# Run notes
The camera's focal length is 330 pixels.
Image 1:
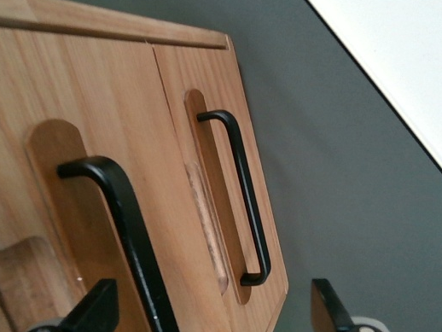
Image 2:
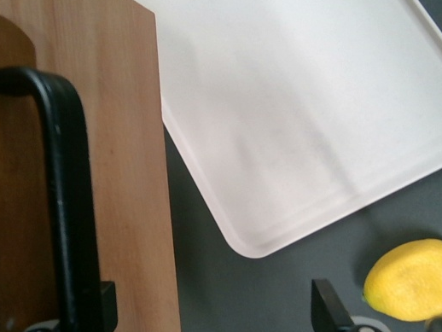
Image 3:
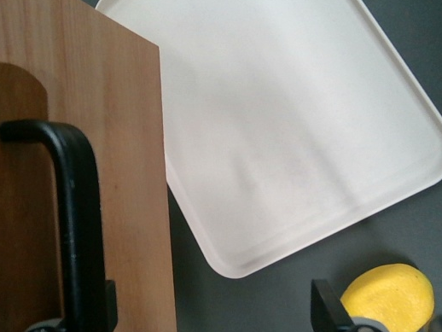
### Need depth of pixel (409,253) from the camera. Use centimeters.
29.3

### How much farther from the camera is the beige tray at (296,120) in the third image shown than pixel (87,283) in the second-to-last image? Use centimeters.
22.3

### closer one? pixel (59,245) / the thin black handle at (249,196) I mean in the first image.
pixel (59,245)

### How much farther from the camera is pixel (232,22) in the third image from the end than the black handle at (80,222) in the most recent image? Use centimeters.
27.4

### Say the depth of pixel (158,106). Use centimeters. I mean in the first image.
24.0

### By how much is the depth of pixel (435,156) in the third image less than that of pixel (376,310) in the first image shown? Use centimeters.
12.2

